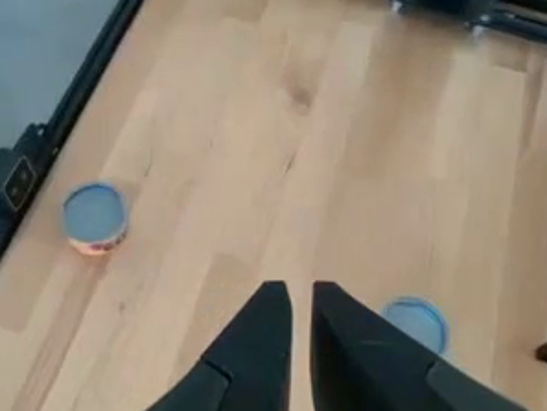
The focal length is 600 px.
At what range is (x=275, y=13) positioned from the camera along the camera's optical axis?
0.752 m

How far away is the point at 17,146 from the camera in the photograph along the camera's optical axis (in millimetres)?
559

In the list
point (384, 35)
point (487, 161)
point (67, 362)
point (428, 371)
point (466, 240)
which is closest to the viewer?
point (428, 371)

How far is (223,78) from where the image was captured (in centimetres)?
69.3

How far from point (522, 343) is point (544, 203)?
0.167 metres

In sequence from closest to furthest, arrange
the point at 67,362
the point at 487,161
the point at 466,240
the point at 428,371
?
the point at 428,371 < the point at 67,362 < the point at 466,240 < the point at 487,161

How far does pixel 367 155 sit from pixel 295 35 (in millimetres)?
185

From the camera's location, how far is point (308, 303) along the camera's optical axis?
57.7 centimetres

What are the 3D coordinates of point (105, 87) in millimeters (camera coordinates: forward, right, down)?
(665, -192, -134)

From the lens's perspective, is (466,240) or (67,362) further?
(466,240)

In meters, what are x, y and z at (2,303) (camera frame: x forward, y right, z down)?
(0.535, -0.252, 0.091)

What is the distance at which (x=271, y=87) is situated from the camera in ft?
2.283

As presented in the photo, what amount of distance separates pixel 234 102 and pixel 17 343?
0.345m

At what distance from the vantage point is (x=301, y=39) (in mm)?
737

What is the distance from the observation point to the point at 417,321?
1.826 feet

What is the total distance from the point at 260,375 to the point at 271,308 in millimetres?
23

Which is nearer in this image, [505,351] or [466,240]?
[505,351]

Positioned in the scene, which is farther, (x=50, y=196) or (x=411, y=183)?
(x=411, y=183)

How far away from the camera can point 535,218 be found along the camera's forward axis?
0.660 m

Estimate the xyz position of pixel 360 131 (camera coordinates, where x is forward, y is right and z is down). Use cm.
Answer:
(68.2, 9.6, -8.3)

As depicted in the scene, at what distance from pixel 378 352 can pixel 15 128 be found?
1651mm

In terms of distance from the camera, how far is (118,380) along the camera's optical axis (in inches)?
20.39

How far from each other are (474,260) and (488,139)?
0.524 feet
